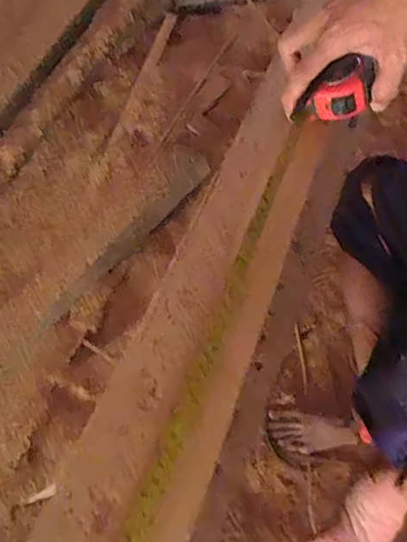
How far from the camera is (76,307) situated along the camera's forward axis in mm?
1160

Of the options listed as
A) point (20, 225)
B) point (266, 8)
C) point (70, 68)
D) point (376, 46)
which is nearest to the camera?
point (376, 46)

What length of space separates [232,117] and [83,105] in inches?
17.64

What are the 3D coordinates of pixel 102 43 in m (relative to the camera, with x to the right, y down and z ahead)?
(-0.313, -0.702, 1.525)

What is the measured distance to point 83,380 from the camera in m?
1.113

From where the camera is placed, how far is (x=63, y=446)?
1.050m

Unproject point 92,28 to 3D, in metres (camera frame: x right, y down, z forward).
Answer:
(-0.354, -0.775, 1.572)

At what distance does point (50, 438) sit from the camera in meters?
1.050

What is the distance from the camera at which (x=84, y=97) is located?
1470 millimetres

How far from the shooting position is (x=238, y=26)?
1.725 m

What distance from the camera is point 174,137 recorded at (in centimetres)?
147.4

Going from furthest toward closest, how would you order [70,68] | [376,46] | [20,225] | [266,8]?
[266,8] > [70,68] > [20,225] > [376,46]

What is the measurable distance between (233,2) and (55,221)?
3.485 feet

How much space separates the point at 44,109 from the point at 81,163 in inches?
7.18

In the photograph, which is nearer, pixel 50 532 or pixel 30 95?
pixel 50 532

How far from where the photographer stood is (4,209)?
49.87 inches

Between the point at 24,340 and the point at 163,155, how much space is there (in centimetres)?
58.0

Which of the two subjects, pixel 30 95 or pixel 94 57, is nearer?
pixel 30 95

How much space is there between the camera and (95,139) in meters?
1.440

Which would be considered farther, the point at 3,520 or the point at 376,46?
the point at 3,520

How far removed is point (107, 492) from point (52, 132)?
1159 millimetres

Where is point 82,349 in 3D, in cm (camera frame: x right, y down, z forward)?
(-27.1, 17.4, 114.1)

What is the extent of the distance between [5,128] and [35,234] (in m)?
0.299
